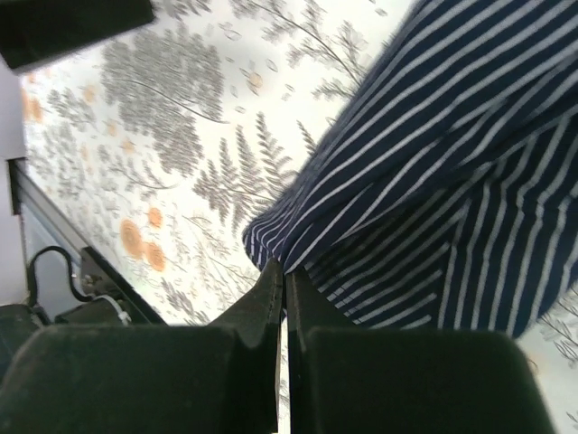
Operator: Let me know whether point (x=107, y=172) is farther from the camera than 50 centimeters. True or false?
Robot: False.
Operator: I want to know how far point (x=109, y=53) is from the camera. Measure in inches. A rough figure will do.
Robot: 12 inches.
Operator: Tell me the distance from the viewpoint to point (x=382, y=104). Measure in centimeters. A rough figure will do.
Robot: 13 centimeters.
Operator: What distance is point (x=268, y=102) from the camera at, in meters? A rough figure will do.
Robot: 0.21 meters.
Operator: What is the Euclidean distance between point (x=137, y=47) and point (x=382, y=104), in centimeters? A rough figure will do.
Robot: 22 centimeters.
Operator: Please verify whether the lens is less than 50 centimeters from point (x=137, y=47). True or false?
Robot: True.
